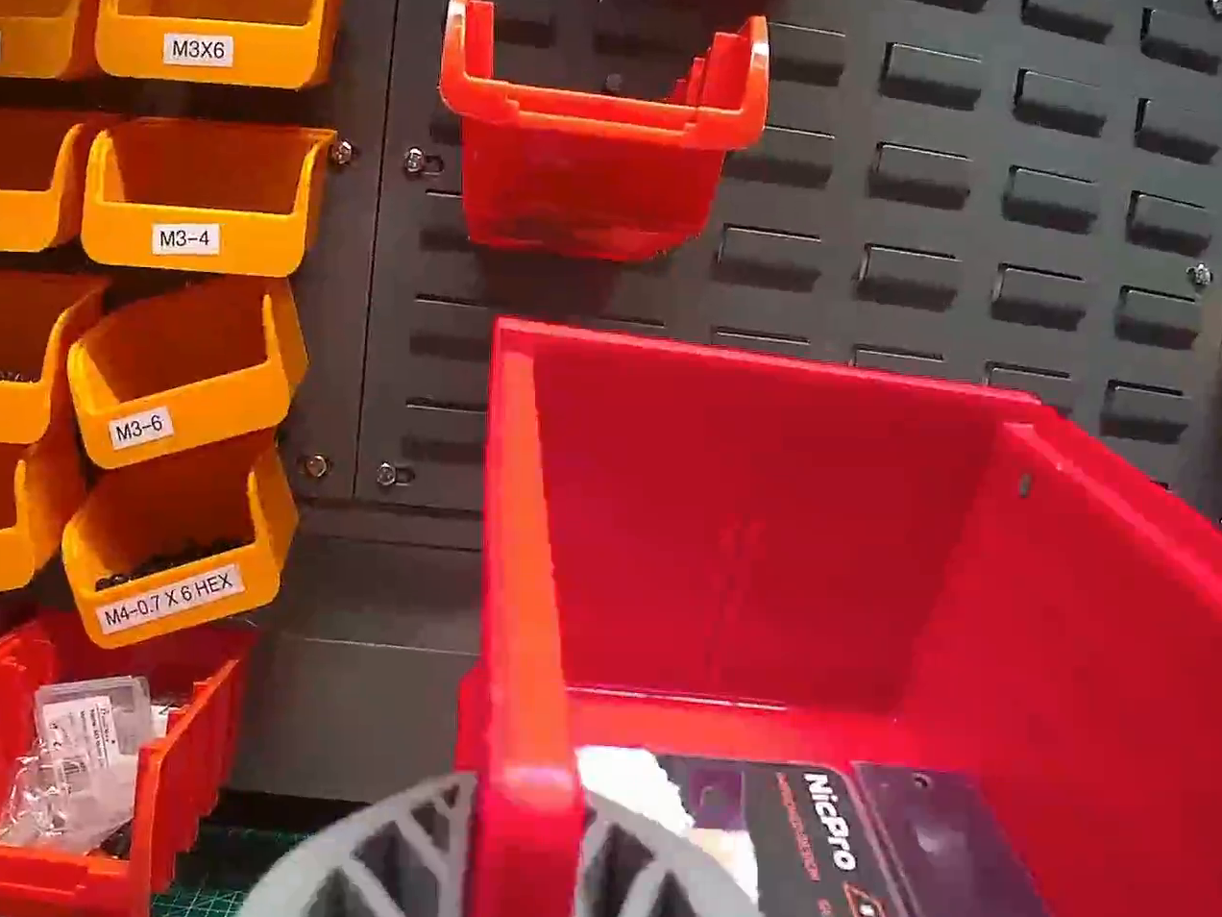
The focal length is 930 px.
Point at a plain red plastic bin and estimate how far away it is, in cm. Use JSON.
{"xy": [576, 174], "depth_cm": 30.1}
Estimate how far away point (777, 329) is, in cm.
46.0
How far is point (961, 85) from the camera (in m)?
0.44
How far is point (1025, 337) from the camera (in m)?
0.46
